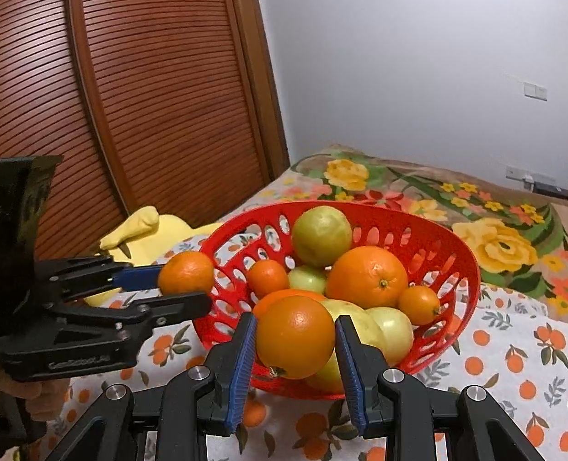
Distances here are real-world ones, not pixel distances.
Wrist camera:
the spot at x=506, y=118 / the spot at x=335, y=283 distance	198 cm
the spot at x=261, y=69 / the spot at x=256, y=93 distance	99 cm
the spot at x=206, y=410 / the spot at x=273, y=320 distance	5 cm
